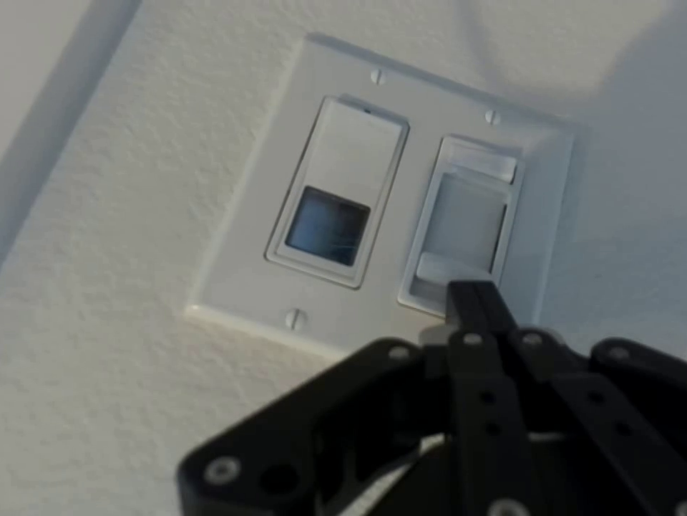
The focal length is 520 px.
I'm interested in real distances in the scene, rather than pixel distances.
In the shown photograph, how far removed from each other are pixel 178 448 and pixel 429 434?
79mm

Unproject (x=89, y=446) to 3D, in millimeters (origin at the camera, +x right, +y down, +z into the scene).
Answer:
(-74, 55, 158)

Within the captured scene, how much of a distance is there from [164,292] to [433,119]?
115 mm

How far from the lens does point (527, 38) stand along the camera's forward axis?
22.0 centimetres

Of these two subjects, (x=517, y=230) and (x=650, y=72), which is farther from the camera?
(x=650, y=72)

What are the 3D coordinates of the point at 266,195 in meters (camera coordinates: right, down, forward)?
(-0.026, -0.022, 0.183)

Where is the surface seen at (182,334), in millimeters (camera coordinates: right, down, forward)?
(-51, 24, 170)

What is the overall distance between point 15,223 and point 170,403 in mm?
76

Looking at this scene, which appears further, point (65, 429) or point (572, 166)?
point (572, 166)

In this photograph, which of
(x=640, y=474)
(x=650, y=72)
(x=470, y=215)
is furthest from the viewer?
(x=650, y=72)

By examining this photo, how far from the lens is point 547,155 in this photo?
0.659 ft

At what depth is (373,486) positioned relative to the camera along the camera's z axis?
0.120 m

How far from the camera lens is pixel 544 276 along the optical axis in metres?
0.186

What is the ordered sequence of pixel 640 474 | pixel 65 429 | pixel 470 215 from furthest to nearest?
pixel 470 215
pixel 65 429
pixel 640 474

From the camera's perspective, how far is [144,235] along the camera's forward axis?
17.8cm

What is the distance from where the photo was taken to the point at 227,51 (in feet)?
0.660

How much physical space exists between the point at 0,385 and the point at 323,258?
10.2 cm

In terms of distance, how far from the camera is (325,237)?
179 millimetres

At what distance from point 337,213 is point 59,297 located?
9.2 centimetres

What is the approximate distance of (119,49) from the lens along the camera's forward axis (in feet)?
0.642

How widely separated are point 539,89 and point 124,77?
16.1cm

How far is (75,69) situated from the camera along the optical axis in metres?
0.189
